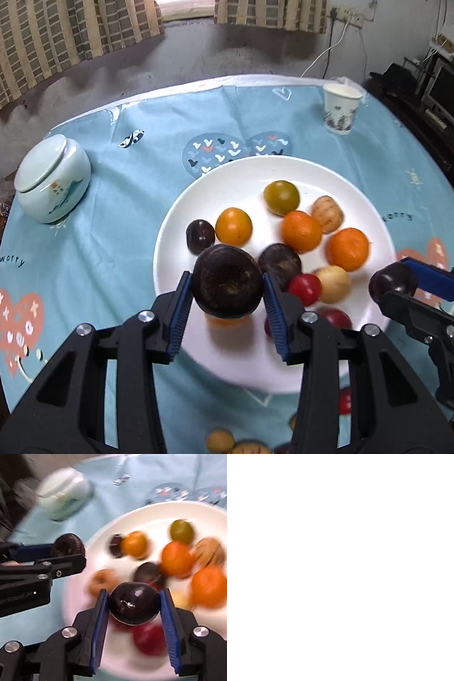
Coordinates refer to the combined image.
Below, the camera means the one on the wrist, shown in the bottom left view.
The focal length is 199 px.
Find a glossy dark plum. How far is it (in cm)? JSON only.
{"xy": [135, 606], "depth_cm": 11.0}
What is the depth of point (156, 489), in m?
0.40
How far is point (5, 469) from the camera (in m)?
1.21
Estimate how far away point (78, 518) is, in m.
0.42
